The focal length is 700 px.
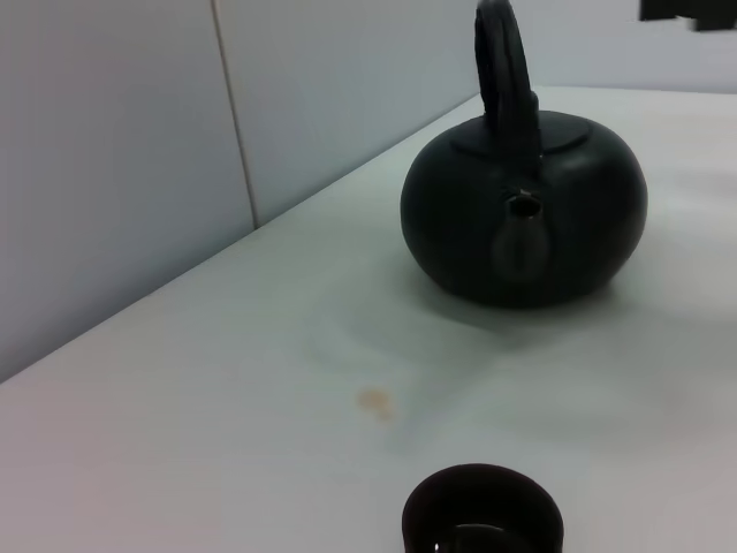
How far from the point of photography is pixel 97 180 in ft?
1.36

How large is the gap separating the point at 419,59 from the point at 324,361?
1.282 ft

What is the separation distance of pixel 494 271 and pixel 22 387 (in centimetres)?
25.5

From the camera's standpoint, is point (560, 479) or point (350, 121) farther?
point (350, 121)

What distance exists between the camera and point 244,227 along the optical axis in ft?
1.71

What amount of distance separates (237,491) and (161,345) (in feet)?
0.43

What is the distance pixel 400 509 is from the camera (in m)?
0.27

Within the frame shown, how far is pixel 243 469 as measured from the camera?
301mm

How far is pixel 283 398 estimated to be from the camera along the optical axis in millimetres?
340

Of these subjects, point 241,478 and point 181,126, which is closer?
point 241,478

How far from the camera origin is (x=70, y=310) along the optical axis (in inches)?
16.58

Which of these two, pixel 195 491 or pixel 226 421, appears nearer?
pixel 195 491

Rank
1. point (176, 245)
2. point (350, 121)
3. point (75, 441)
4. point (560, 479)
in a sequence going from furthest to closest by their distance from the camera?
point (350, 121)
point (176, 245)
point (75, 441)
point (560, 479)

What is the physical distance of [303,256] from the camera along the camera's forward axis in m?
0.47

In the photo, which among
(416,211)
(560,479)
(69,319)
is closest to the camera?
(560,479)

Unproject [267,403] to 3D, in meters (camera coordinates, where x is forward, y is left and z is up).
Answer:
(0.338, 0.045, -0.060)

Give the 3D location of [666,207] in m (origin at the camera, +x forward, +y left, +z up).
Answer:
(0.472, -0.204, 0.048)

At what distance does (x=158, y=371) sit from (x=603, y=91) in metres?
0.55

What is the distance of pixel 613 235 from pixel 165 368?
0.24 m

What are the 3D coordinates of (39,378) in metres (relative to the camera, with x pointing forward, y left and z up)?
(0.381, 0.172, -0.053)

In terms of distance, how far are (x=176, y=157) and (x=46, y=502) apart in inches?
9.30

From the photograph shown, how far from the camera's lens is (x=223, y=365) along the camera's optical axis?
1.213 feet

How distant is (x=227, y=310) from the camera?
42.0cm
